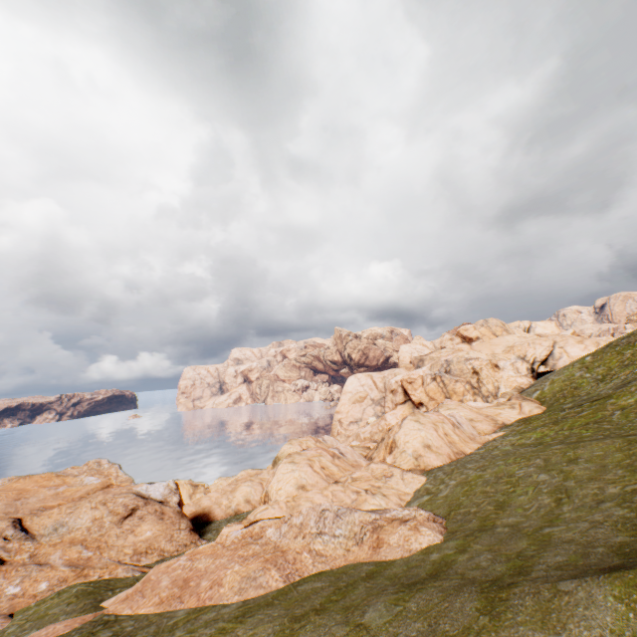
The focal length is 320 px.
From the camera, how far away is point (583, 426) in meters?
32.1

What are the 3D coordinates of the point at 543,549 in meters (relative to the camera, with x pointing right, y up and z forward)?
(8.34, -8.57, 11.79)

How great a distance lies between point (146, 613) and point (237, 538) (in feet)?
17.4

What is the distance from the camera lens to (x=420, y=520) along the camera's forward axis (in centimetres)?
1905

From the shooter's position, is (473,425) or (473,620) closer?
(473,620)

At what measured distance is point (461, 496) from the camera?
74.4 feet

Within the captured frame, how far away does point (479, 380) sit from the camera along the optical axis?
7456cm

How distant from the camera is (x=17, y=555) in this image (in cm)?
2295

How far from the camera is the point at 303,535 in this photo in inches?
718

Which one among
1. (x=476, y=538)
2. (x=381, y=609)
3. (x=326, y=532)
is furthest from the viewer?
(x=326, y=532)

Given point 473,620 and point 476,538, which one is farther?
point 476,538

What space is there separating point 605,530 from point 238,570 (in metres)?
16.3

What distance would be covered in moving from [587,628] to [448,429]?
3496 centimetres

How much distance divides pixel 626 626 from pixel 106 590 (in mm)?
24912

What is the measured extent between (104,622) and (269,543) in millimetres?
8052

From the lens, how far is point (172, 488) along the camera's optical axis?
33875 mm

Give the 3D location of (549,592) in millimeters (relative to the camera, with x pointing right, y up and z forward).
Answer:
(5767, -6834, 7938)

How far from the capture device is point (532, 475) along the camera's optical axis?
21.5 m

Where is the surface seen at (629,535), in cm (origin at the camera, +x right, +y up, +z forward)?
(1067, -746, 1092)

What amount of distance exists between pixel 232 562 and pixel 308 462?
1733 cm

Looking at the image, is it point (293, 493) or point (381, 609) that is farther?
point (293, 493)

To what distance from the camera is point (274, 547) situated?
17984 millimetres

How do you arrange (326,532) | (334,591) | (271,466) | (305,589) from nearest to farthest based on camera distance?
(334,591) → (305,589) → (326,532) → (271,466)
